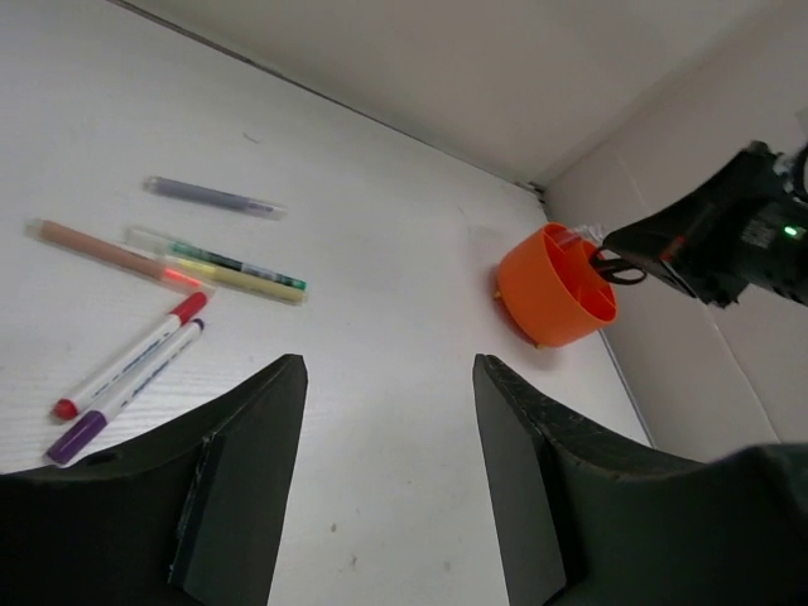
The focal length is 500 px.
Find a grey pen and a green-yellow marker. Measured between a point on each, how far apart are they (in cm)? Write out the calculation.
Grey pen: at (160, 186), depth ≈ 38.6 cm
Green-yellow marker: at (144, 239), depth ≈ 35.8 cm
Offset across the image ≈ 4.6 cm
Depth offset = 38.6 - 35.8 = 2.8 cm
Total distance = √(offset across the image² + depth offset²) = √(4.6² + 2.8²) = 5.4 cm
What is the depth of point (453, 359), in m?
0.527
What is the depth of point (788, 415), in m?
0.675
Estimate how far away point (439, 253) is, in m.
0.611
